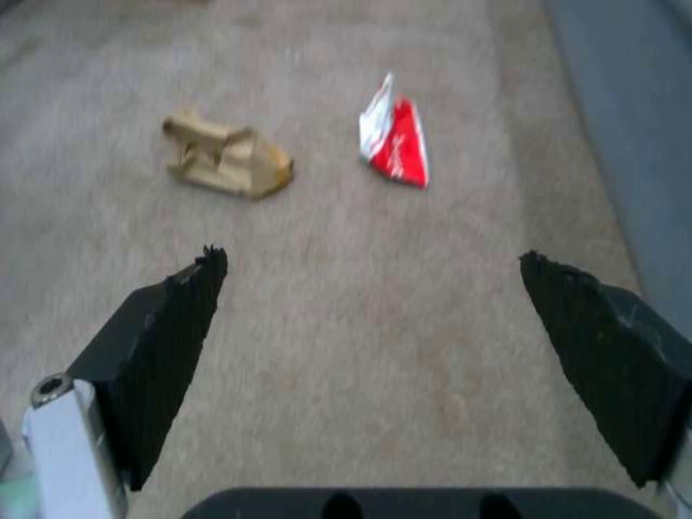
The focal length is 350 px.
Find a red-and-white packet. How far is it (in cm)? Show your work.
Location: (393, 143)
Edges: (360, 138), (421, 127)
Size in pixels = sqrt((421 - 360)^2 + (138 - 127)^2) = 62 px
Real size: about 10.0 cm
Depth = focal length * real size / size in pixels = 350 * 10.0 / 62 = 56.5 cm
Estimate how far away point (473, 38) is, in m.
0.754
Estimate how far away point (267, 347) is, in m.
0.376
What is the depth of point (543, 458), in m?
0.317
